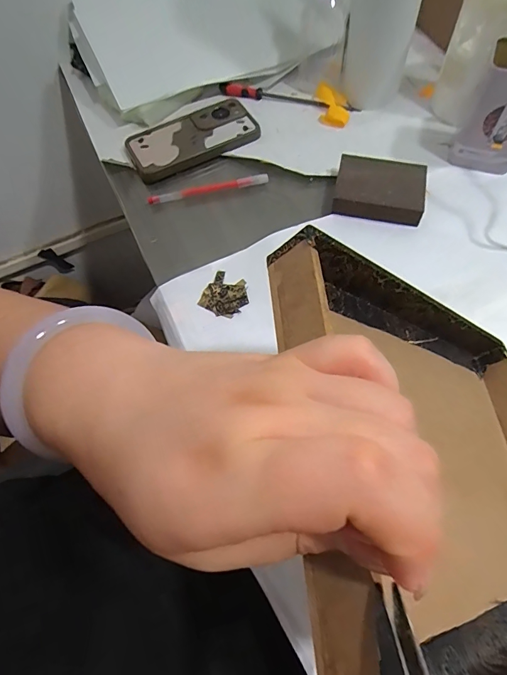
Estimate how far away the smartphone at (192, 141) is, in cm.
51.3
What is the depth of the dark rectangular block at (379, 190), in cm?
45.3
